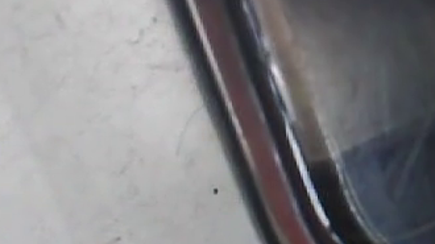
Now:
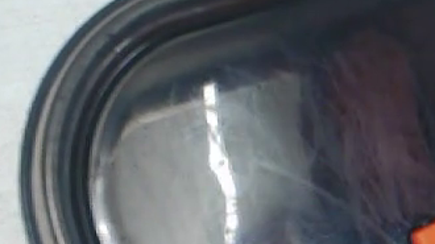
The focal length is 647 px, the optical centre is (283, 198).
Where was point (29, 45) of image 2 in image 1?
out of view
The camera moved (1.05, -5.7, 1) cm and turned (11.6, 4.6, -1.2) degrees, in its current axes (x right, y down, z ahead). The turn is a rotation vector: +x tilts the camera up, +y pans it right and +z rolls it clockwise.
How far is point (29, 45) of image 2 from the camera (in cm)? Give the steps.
Same point in image 1: out of view, so can't triangulate
Depth by eye: about 16.0 cm
